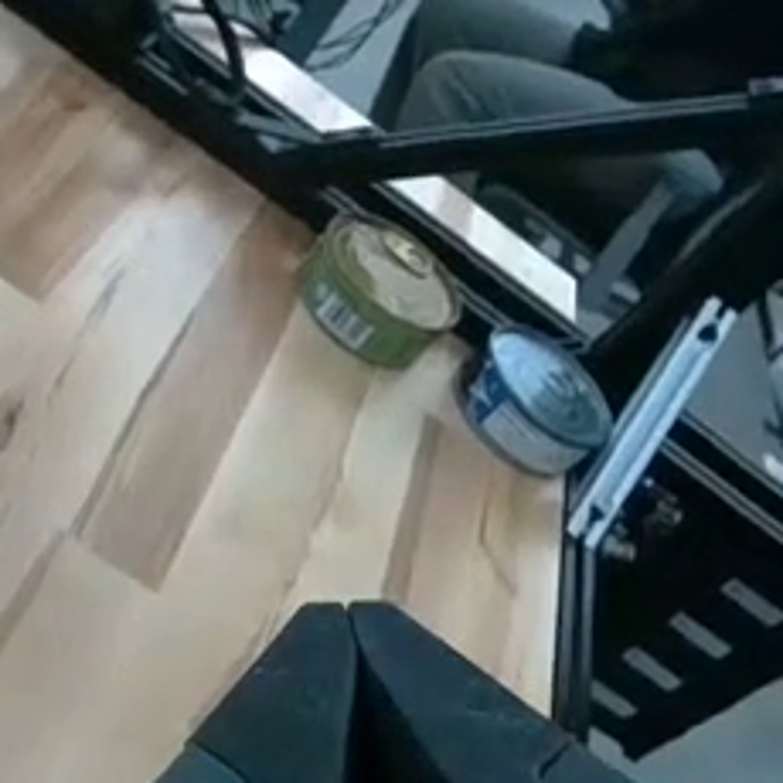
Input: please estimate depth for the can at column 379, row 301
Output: About 572 mm.
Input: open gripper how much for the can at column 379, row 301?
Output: My estimate is 81 mm.
